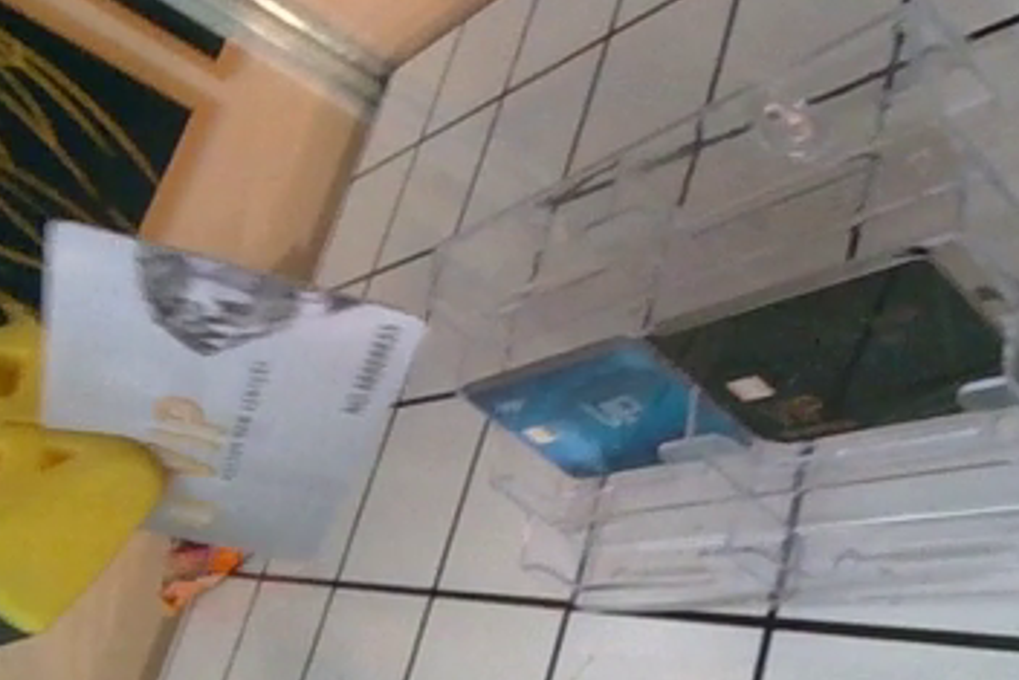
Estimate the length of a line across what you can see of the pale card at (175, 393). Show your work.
Actual span ~ 5.4 cm
Edge pixels: (44, 358), (377, 447)
Span in pixels = sqrt((377 - 44)**2 + (447 - 358)**2) = 345 px
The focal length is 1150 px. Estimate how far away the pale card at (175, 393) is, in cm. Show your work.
Distance = focal length * actual span / span in pixels = 1150 * 5.4 / 345 = 18.0 cm
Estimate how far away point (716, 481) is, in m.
0.37
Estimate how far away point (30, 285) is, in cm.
79.1
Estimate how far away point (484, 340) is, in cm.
55.7
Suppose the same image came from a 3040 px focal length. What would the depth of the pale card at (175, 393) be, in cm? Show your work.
Distance = focal length * actual span / span in pixels = 3040 * 5.4 / 345 = 47.6 cm
